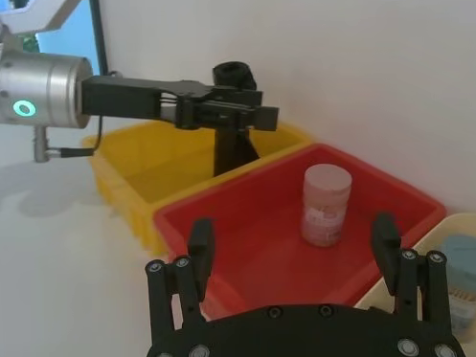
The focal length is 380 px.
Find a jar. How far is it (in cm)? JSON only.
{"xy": [328, 183], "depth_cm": 38.5}
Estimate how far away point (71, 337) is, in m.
0.313
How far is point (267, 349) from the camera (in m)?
0.100
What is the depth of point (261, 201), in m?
0.437
